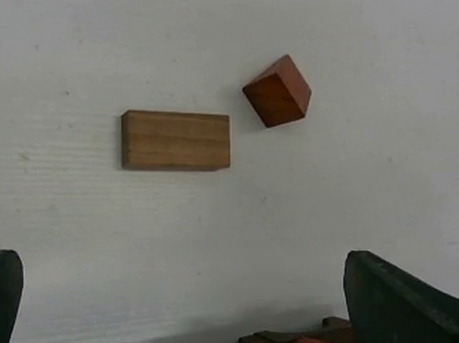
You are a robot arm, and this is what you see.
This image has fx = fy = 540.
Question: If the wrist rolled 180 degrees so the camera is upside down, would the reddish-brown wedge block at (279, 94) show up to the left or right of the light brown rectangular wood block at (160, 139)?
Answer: left

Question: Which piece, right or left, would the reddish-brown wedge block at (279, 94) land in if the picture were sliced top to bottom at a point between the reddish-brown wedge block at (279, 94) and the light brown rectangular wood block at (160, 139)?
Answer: right

